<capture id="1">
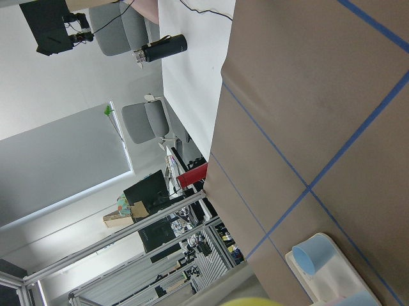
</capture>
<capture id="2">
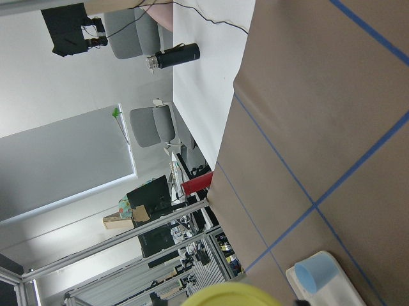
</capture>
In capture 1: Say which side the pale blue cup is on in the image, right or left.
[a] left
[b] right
b
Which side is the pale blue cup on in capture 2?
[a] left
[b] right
b
